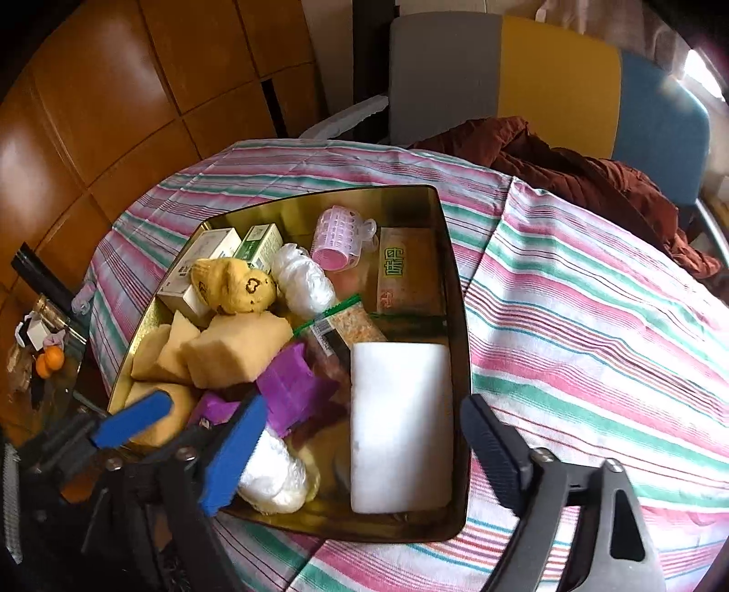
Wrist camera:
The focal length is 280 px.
How much farther away does the table @ column 592, row 319 sit than the bagged wad @ column 274, row 474? -> 6.2cm
How much farther away does the spot at pixel column 336, row 478 sit than the spot at pixel column 255, row 483? -> 3.8cm
How much farther away does the spot at pixel column 303, row 175 sit than the tin @ column 460, row 319? -> 24.5cm
How much farther away does the spot at pixel column 342, row 165 sit than the spot at pixel column 377, row 469? -> 27.2cm
In terms of distance from the camera, does the spot at pixel column 332, row 260 exceed the foam block @ column 401, row 424? True or false? -> True
what depth is the spot at pixel column 294, row 419 at -> 16.3cm
Quick check: how far is the bagged wad @ column 274, row 474 from the tin @ column 460, row 319? -> 14.2cm
